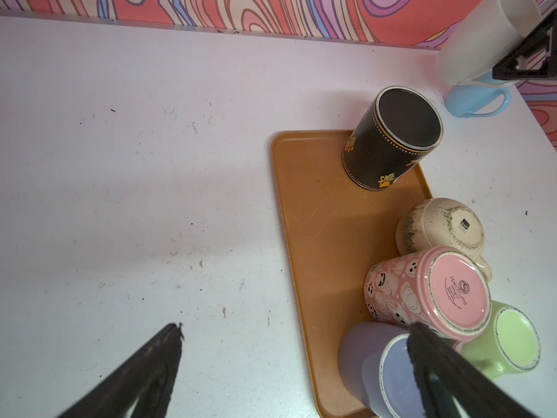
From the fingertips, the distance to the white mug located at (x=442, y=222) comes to 27.9 cm.
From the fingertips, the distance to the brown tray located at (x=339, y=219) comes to 28.0 cm.
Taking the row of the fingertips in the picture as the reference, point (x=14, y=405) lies below it.
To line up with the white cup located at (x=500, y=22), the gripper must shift right.
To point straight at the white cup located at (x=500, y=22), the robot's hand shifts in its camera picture up.
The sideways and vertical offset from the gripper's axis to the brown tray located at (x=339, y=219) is 7.4 cm right and 9.3 cm down.
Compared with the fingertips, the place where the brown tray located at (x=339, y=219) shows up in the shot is higher.
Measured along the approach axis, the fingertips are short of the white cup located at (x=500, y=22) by 28.0 cm.
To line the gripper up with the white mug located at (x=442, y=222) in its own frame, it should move 19.1 cm right and 6.4 cm down.
